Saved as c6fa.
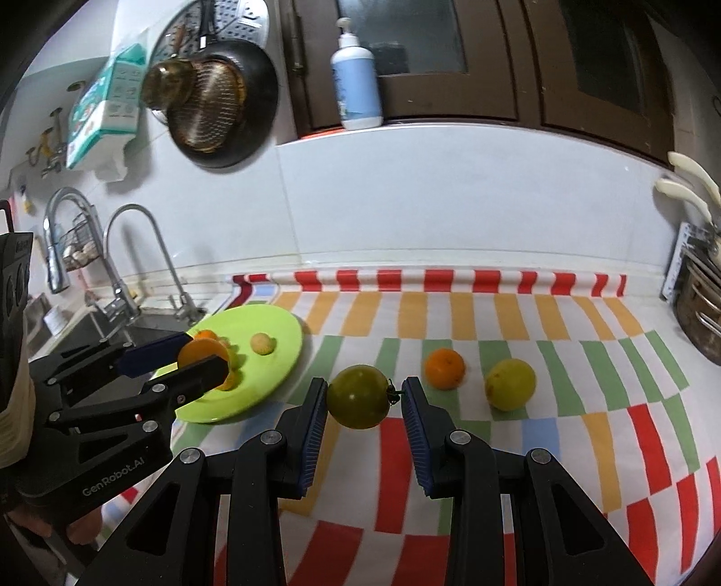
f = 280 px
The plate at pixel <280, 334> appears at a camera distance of 359 mm.
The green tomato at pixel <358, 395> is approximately 27 mm in width.
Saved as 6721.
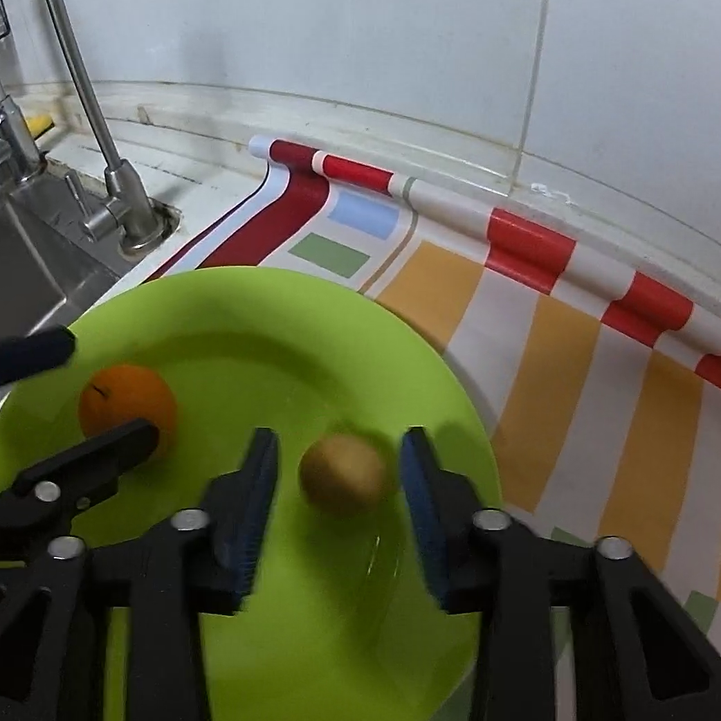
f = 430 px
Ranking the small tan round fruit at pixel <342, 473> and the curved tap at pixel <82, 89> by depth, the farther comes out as the curved tap.
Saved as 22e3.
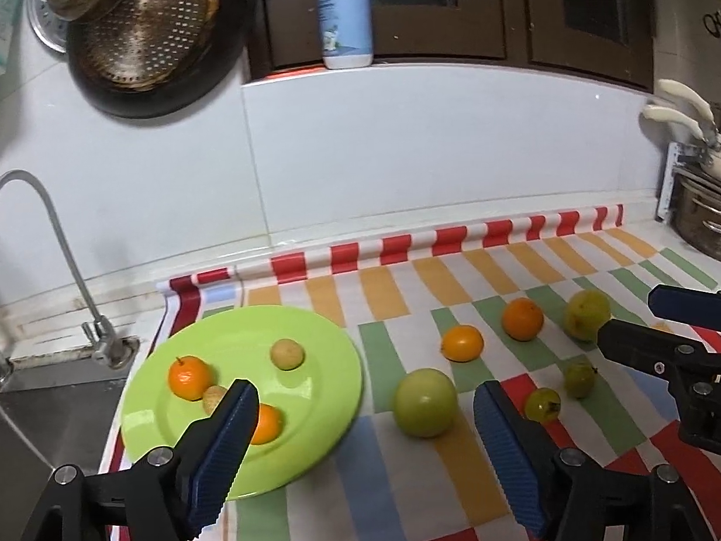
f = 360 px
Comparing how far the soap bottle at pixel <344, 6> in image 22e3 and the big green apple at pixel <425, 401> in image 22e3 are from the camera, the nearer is the big green apple.
